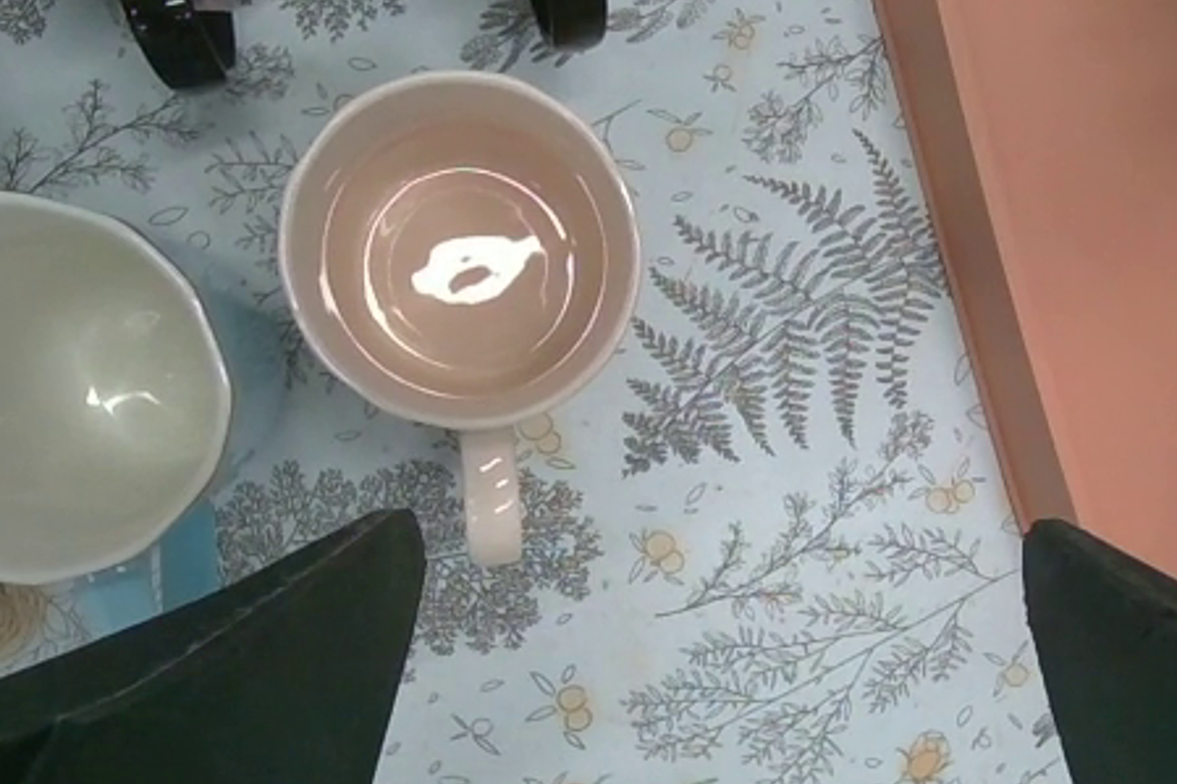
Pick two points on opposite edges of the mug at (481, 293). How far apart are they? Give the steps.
True size ≈ 8.3 cm
Edge pixels: (356, 389), (623, 186)
Size in pixels = √((623 − 356)² + (389 − 186)²) = 335 px
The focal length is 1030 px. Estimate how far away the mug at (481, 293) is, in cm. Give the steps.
Distance from the camera = focal length × true size / size in pixels = 1030 × 8.3 / 335 = 25.5 cm
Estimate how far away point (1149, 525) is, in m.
0.387
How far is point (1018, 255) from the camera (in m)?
0.365
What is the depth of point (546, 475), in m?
0.348
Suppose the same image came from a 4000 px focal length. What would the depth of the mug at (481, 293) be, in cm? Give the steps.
Distance from the camera = focal length × true size / size in pixels = 4000 × 8.3 / 335 = 99.1 cm
